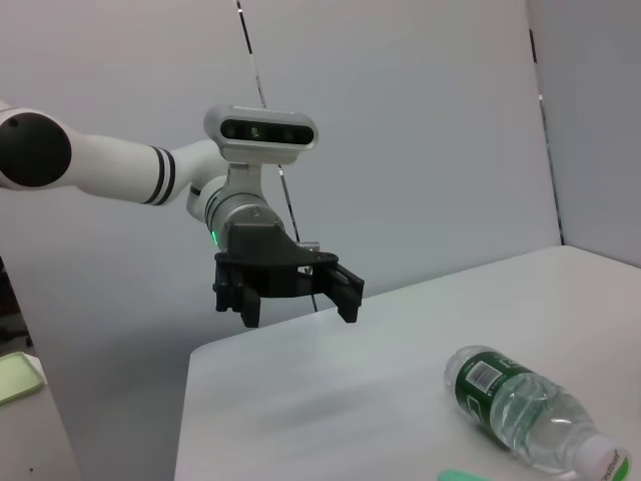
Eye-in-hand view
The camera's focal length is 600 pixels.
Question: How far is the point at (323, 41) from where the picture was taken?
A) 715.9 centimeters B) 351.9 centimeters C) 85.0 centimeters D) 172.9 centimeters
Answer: C) 85.0 centimeters

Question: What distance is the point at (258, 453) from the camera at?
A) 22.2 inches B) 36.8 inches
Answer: A) 22.2 inches

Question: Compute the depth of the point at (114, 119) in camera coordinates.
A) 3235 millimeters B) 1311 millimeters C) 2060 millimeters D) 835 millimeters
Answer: D) 835 millimeters

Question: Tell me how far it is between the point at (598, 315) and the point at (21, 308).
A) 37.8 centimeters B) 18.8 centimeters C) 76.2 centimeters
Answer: C) 76.2 centimeters

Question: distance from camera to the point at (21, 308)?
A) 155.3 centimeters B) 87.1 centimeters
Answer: B) 87.1 centimeters

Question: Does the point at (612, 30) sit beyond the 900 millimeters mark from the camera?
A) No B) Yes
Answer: A) No

